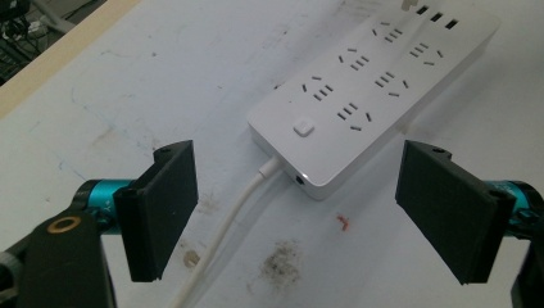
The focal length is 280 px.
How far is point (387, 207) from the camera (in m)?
0.20
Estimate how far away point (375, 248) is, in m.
0.19
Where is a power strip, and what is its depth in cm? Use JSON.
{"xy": [372, 90], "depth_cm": 21.5}
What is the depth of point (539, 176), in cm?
19.8
